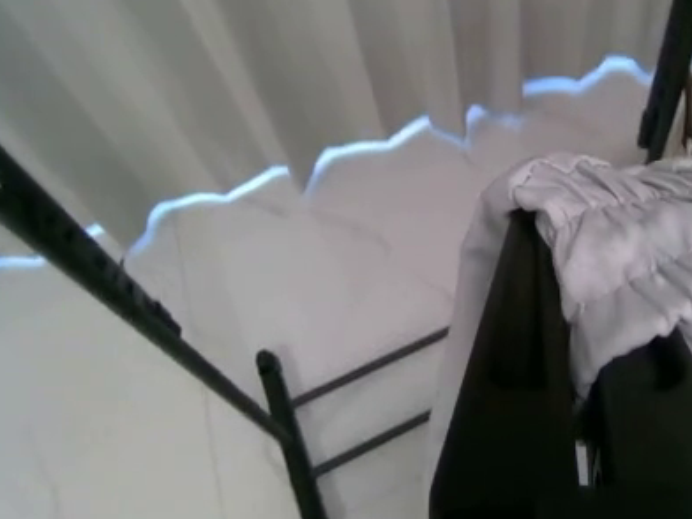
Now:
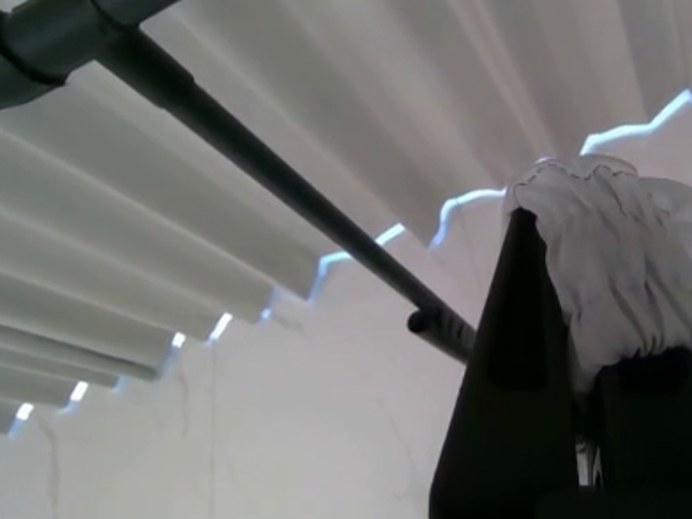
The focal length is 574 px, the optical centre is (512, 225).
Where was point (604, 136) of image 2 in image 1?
[343, 150]
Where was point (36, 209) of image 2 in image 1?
out of view
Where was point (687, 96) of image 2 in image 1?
[425, 120]
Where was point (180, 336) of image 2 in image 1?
out of view
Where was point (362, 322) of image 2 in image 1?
[23, 341]
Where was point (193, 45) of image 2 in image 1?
out of view
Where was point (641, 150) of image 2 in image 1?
[378, 168]
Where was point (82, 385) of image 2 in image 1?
out of view
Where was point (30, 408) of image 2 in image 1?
out of view
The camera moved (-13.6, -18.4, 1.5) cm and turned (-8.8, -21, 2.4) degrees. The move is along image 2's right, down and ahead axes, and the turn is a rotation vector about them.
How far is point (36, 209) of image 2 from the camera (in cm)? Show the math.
Match in image 1: out of view, so can't triangulate
Depth by eye ~ 111.1 cm
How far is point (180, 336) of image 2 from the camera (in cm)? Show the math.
Match in image 1: out of view, so can't triangulate
Depth by eye ~ 163.0 cm
